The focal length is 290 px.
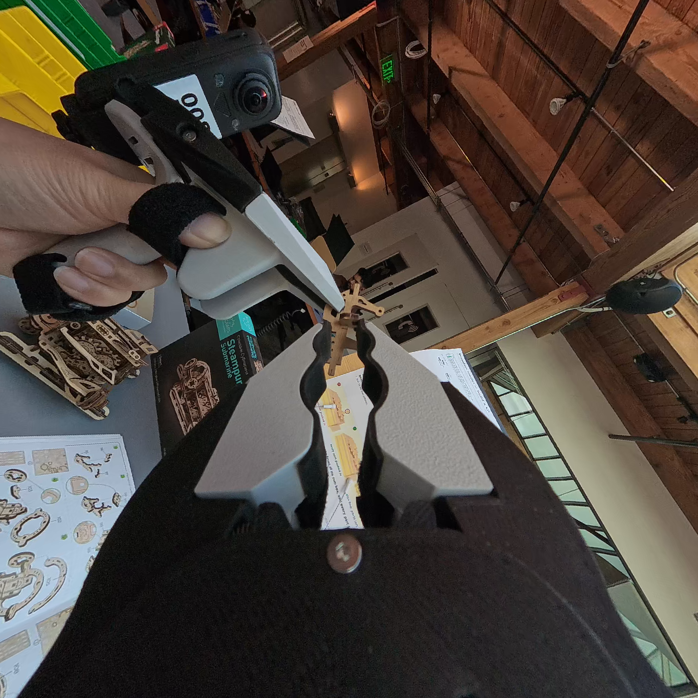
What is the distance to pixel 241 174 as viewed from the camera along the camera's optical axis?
13.1 centimetres

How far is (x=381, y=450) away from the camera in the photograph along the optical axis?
72mm

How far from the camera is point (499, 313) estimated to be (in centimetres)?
457.9

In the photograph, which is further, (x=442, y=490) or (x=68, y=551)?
(x=68, y=551)

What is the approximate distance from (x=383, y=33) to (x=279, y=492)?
632.8 centimetres

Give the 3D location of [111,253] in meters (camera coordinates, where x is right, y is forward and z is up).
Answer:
(-0.118, 0.145, 0.048)

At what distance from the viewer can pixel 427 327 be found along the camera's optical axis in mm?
4860

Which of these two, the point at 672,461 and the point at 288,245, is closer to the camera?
the point at 288,245

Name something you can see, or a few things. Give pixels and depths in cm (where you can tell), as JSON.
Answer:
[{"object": "grey table", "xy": [34, 408], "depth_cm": 30.4}, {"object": "part-built wooden model", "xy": [75, 355], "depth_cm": 32.4}, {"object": "small light wooden strip", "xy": [337, 349]}, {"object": "printed parts sheet", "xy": [49, 510], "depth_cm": 27.0}, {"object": "black kit box", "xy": [204, 374], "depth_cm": 43.2}]

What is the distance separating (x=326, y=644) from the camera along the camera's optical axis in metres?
0.04

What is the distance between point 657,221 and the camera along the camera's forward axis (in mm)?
1794

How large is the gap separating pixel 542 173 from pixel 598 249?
37.84 inches

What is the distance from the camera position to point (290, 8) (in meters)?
4.97

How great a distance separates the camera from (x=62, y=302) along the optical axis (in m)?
0.14

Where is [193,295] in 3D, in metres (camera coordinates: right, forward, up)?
(-0.073, 0.138, 0.025)

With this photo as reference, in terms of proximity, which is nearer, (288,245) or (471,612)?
(471,612)

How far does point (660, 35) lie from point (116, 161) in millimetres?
3100

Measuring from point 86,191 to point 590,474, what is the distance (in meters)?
4.60
